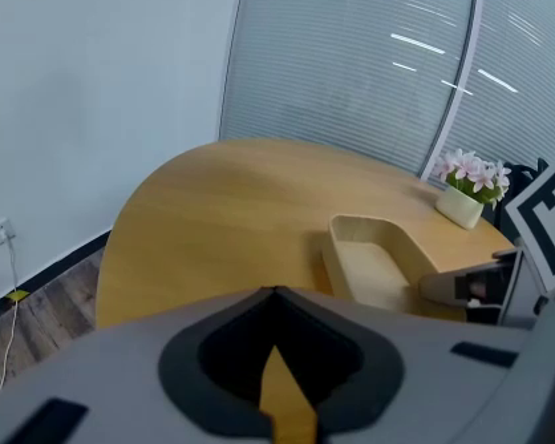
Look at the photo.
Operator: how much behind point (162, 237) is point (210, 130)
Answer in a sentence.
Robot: The additional distance from the camera to point (210, 130), beyond point (162, 237), is 0.789 m.
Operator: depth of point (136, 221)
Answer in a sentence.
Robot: The distance from the camera to point (136, 221) comes out to 0.205 m.
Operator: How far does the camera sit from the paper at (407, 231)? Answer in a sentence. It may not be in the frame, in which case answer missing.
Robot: missing
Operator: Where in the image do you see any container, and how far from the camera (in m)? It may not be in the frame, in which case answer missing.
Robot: (376, 262), 0.244 m
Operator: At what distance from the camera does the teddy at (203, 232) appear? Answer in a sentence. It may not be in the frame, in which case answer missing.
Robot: missing
